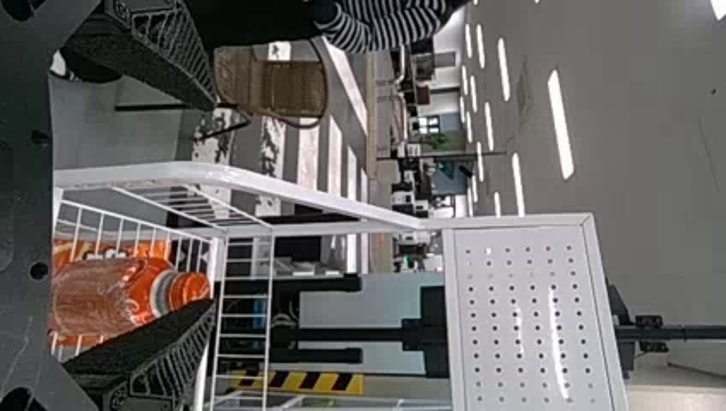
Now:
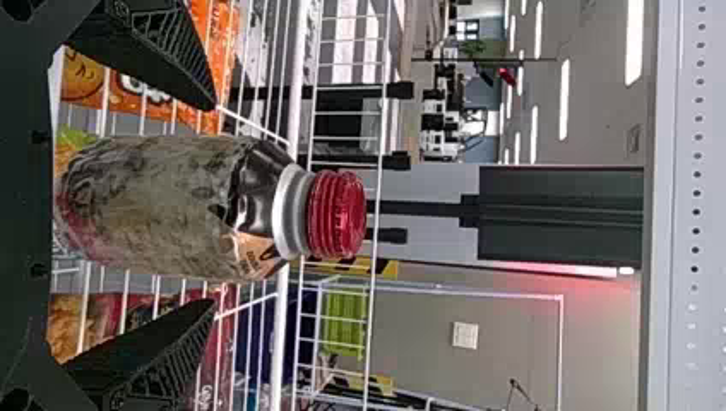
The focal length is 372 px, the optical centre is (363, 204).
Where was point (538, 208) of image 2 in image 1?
hidden
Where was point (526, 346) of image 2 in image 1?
out of view
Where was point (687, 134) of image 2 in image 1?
[468, 354]
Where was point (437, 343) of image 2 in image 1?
out of view
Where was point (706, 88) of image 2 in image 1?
[476, 320]
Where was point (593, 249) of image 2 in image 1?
hidden
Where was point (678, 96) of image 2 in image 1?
[460, 326]
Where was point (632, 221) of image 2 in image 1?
hidden
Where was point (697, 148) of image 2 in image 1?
[476, 364]
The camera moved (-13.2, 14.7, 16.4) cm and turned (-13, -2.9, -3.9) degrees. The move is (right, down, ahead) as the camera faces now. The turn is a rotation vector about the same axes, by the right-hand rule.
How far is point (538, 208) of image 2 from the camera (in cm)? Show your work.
Match in image 1: hidden, so can't triangulate
Estimated depth ~ 116.3 cm
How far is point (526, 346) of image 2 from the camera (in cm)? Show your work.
Match in image 1: out of view, so can't triangulate
Estimated depth ~ 178.5 cm
